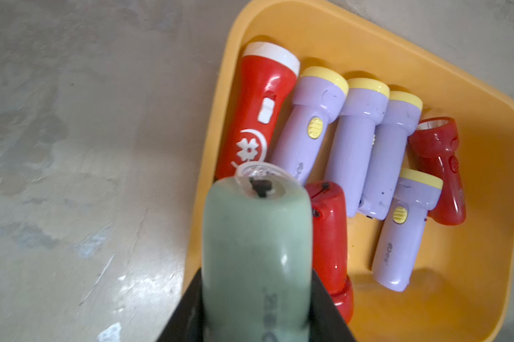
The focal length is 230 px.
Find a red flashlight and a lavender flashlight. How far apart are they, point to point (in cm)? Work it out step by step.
Red flashlight: at (434, 140), depth ≈ 26.6 cm
Lavender flashlight: at (418, 186), depth ≈ 25.1 cm
Gap in the image plane ≈ 5.6 cm
Depth gap = 26.6 - 25.1 = 1.5 cm
Total distance = √(gap in the image plane² + depth gap²) = √(5.6² + 1.5²) = 5.8 cm
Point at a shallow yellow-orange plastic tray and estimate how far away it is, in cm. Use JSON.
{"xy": [439, 321], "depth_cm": 27.1}
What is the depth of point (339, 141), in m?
0.226
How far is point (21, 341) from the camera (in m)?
0.158
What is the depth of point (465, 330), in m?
0.263
